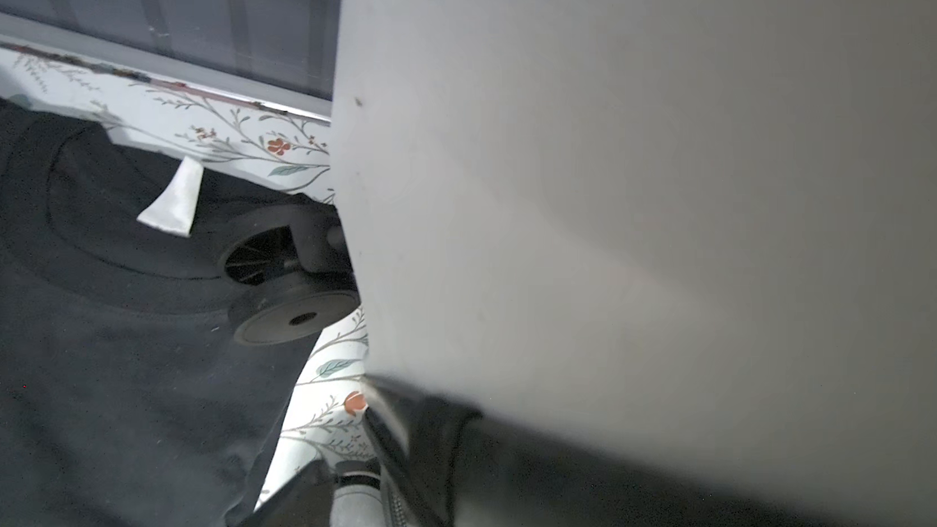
| left/right shift for the black garment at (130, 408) (inches; use signs: + is right) | -8.4 |
| depth to the black garment (inches) | 8.2 |
